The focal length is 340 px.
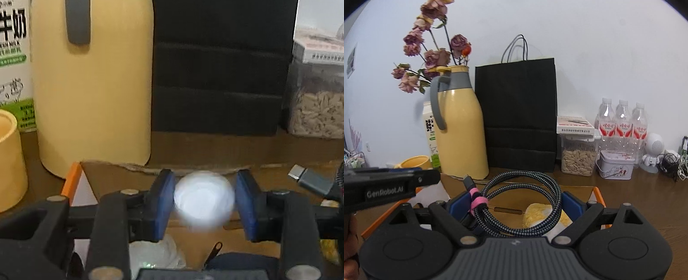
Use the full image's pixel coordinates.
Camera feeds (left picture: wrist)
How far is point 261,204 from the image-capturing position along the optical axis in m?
0.111

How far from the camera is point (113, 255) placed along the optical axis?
0.073 metres

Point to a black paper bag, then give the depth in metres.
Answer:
(221, 18), 0.426 metres

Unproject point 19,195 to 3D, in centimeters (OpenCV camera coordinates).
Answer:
(-16.2, 6.2, 33.0)

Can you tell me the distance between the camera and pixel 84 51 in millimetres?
297

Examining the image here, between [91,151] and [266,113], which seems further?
[266,113]

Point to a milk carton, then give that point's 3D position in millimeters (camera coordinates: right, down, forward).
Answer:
(3,36), at (-221, -124, 381)

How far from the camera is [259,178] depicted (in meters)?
0.294

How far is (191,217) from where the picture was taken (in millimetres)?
133

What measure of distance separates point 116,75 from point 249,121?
0.775 feet

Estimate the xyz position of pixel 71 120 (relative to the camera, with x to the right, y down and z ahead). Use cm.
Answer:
(-10.2, -1.8, 33.3)

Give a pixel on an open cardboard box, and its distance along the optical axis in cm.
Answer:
(118, 176), 28.9 cm

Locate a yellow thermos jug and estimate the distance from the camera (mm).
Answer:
[93,45], 297 mm

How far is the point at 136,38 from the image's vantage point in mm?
322

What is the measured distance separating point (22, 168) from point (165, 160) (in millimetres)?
179

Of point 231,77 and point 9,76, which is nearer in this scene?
point 9,76

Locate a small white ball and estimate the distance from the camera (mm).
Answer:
(203, 200), 135 mm

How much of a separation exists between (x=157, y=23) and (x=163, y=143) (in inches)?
6.49

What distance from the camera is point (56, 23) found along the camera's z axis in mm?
287

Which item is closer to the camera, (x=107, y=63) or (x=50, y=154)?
(x=107, y=63)

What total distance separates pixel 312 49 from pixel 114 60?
250mm

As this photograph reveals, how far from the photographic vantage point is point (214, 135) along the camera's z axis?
49.5cm
